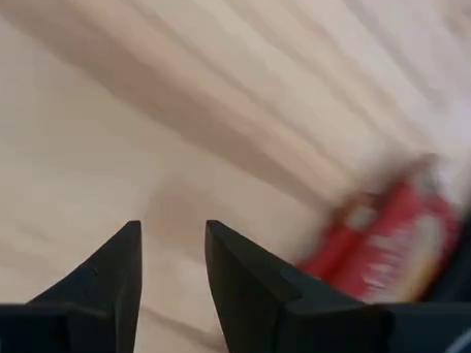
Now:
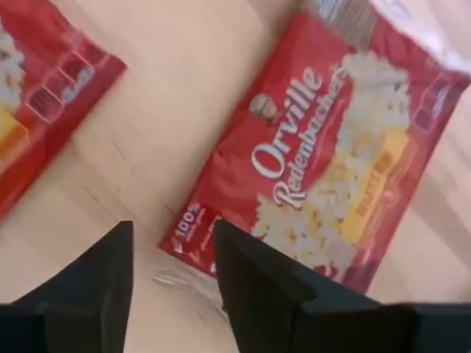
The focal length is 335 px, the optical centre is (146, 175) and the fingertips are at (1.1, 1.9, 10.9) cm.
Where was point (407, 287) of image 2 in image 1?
[247, 228]
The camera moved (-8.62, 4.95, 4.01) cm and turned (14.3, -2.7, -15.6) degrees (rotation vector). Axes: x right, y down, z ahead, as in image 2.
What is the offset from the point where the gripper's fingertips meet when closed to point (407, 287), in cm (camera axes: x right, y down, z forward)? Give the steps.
In image 1: (247, 228)
Lens distortion: small
With the camera's turn undone = (247, 228) rotated by (-14.3, 2.7, 15.6) degrees = (242, 351)
Disparity in x = 242 − 407 = -165 px
Pixels from centre = 242 − 146 = 96 px
Depth = (focal length × move right − pixels from centre × move ahead) / disparity = (335 × (-8.62) − 96 × 4.01) / (-165) = (-2887.7 − 384.96) / (-165) = -3272.66 / (-165) = 19.8 cm
Right of the camera ≈ 15.6 cm
Down from the camera ≈ 6.8 cm
From the fingertips = (right, down, depth) − fingertips = (15.6, 6.8, 19.8) − (1.1, 1.9, 10.9) = (14.5, 4.9, 8.9) cm
If I closed now, would that point be between the fingertips? no
